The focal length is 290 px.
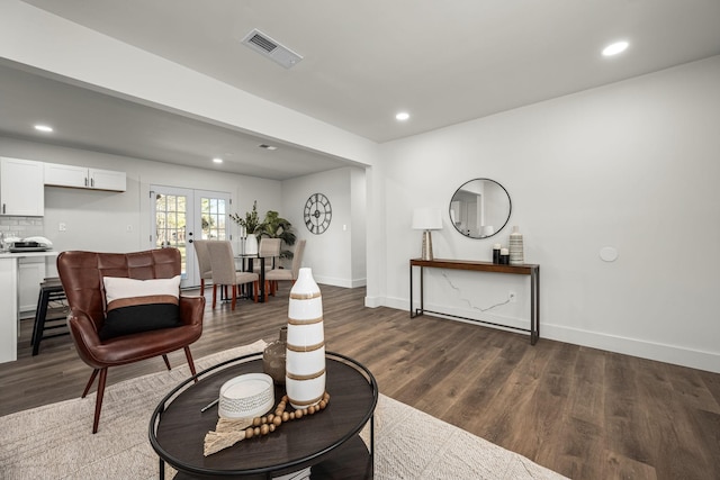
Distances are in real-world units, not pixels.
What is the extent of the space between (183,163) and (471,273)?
540cm

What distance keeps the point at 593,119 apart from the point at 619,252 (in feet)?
4.12

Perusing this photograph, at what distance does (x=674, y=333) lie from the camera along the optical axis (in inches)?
94.6

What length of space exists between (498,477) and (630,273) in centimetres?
234

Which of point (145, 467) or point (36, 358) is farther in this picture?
point (36, 358)

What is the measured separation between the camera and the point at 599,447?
1448mm

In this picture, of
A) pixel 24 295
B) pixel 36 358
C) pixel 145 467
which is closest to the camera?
pixel 145 467

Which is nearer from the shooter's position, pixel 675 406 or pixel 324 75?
pixel 675 406

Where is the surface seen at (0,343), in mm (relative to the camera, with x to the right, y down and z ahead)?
(-2965, 854, 2383)

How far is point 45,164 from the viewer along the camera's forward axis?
3.97m

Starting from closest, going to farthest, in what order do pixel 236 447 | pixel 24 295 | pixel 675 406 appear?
pixel 236 447 < pixel 675 406 < pixel 24 295

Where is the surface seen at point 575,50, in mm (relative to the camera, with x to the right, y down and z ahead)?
(1602, -1414, 2148)

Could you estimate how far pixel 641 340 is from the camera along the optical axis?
8.28 ft

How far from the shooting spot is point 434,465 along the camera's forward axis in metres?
1.33

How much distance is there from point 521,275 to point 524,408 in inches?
65.0

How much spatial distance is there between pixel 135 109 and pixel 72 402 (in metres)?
2.81

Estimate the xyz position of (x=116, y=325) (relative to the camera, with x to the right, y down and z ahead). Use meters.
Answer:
(-1.52, 0.53, 1.80)

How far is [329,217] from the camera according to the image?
616cm

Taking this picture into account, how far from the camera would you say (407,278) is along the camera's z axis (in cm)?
411

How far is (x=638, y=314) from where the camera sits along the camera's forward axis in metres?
2.54

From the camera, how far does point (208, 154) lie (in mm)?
4867

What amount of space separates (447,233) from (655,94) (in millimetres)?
2189

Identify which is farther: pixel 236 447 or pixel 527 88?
pixel 527 88
